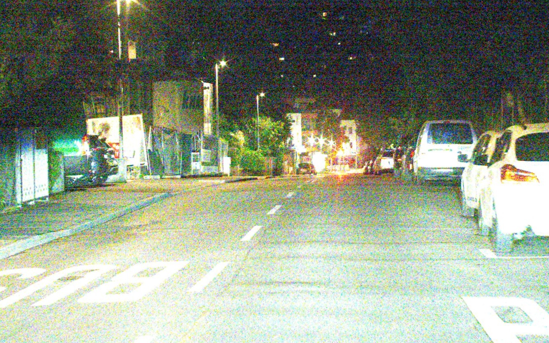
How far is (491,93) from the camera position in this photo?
57209 mm

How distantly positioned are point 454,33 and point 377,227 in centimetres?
3877

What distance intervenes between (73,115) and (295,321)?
1007 inches

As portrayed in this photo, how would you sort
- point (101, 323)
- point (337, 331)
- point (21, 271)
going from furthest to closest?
point (21, 271) → point (101, 323) → point (337, 331)

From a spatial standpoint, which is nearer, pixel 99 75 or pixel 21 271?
pixel 21 271

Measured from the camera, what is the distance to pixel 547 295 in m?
12.5

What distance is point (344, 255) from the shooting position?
54.0ft

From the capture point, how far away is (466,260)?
15.8m

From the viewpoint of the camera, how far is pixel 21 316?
1198 cm

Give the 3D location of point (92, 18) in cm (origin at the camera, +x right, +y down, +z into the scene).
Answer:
(-423, -355, 3325)

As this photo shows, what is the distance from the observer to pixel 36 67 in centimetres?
2992

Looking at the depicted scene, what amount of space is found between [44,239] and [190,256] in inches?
154

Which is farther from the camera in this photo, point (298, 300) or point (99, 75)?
point (99, 75)

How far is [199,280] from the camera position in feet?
46.7

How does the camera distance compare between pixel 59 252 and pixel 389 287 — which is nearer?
pixel 389 287

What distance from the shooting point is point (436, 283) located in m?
13.4

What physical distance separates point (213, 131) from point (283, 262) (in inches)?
2152

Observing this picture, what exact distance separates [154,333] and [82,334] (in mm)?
555

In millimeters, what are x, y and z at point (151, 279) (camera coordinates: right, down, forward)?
(-1252, 1090, 14621)

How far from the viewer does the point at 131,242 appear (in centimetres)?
1948

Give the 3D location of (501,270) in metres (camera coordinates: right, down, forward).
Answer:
(2.36, 1.02, 14.76)

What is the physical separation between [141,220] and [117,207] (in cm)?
256

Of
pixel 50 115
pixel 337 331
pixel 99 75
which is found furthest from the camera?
pixel 99 75
